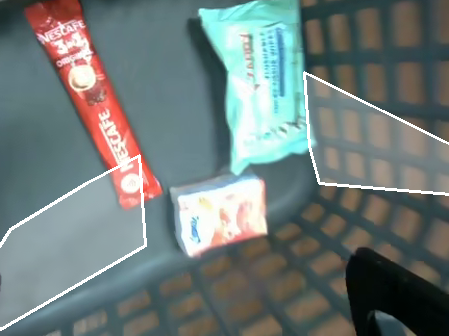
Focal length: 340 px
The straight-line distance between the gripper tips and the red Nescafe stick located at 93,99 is 6.9 inches.
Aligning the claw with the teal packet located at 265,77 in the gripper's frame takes 2.8 inches right and 0.3 inches up.
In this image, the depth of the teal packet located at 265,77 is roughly 10.4 inches.
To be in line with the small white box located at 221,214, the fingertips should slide 1.5 inches right.
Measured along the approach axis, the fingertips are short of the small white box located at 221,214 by 6.0 inches.
